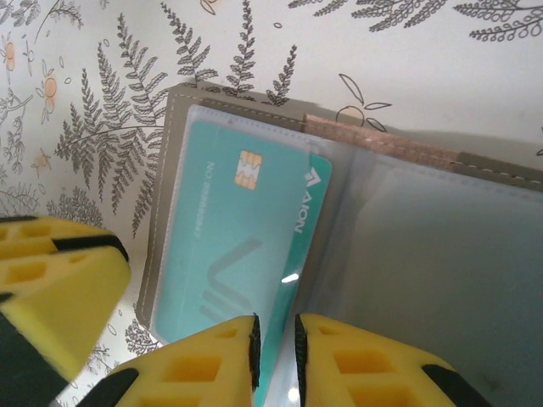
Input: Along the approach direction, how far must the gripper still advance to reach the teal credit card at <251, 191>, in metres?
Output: 0.025 m
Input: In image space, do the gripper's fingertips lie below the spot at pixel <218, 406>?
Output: no
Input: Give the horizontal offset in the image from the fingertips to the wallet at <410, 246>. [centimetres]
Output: 3.2 cm right
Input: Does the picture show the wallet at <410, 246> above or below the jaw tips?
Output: above
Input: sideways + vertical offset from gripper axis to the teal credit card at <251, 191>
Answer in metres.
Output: 0.008 m left / 0.032 m up
